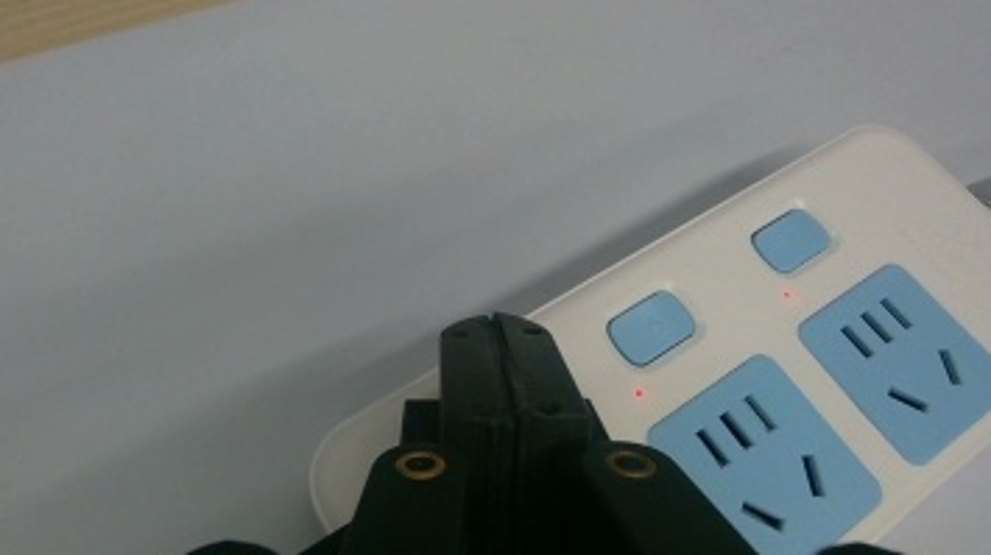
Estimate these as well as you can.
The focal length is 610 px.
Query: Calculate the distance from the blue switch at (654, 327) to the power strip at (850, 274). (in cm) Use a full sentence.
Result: Taking depth into account, the blue switch at (654, 327) and the power strip at (850, 274) are 4.8 centimeters apart.
